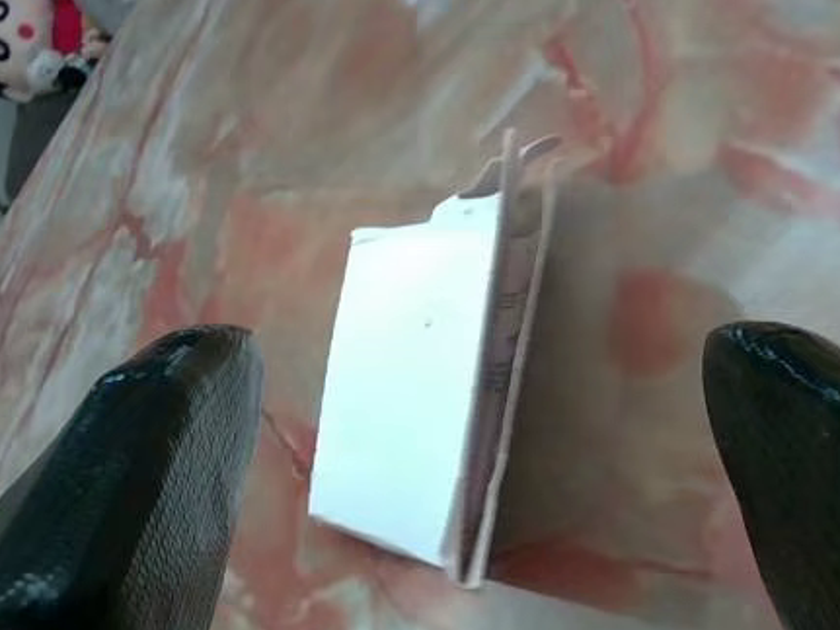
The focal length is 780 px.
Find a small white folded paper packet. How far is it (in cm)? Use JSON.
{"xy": [427, 391], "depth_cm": 19.0}
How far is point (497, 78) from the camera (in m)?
0.244
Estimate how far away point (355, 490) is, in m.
0.199
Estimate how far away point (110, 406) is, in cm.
7.3
